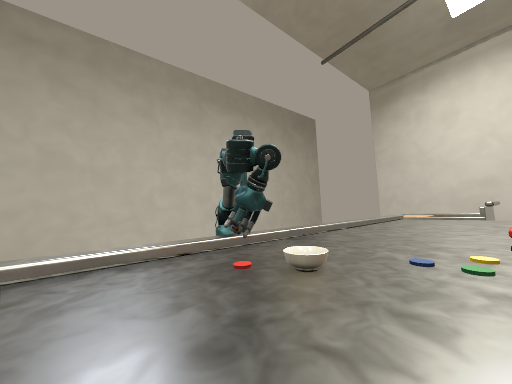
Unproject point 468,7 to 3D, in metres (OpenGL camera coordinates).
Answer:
(3.137, 2.724, -2.999)

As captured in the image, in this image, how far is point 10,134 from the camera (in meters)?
2.701

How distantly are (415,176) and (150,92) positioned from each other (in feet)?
18.708

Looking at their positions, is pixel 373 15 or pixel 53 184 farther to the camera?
pixel 373 15

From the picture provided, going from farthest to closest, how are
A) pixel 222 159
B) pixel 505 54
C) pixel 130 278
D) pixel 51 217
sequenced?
pixel 505 54, pixel 51 217, pixel 222 159, pixel 130 278

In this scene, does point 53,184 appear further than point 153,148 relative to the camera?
No

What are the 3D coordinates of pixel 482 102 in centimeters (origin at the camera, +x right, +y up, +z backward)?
(409.2, 161.7, -367.0)

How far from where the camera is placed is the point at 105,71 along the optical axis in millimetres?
3412

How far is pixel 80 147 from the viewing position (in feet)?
10.246

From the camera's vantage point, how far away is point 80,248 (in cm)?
301.4

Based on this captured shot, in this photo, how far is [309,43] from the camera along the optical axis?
11.982ft

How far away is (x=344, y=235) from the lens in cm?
111.7

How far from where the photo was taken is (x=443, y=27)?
11.252 ft

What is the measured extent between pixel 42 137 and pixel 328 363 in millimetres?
4204

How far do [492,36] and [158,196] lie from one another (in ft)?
21.684

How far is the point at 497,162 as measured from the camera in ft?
11.533

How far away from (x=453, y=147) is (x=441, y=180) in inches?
25.96

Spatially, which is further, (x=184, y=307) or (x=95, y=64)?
(x=95, y=64)

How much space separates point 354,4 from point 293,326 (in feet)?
13.856

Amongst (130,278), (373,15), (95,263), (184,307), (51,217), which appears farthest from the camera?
(373,15)

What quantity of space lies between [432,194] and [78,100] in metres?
6.657

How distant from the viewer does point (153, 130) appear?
378.1 cm

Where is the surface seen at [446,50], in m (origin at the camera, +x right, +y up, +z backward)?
(3.706, 2.752, -3.951)
